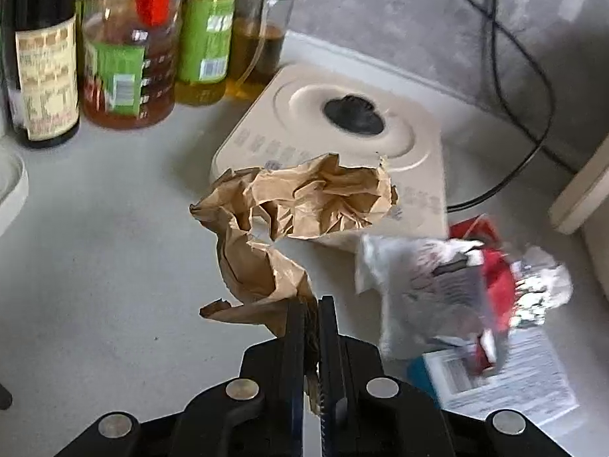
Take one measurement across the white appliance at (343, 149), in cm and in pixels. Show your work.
Physical size ≈ 17.0 cm
Endpoints: (244, 116), (444, 184)
Size in the image = √((444 − 244)² + (184 − 116)²) = 211 px
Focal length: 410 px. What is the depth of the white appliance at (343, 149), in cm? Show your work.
Depth = focal length × physical size ÷ size in the image = 410 × 17.0 ÷ 211 = 33.0 cm
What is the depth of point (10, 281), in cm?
19.2
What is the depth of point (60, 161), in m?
0.269
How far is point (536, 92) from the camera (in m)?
0.388
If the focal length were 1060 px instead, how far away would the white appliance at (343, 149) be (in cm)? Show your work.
Depth = focal length × physical size ÷ size in the image = 1060 × 17.0 ÷ 211 = 85.4 cm
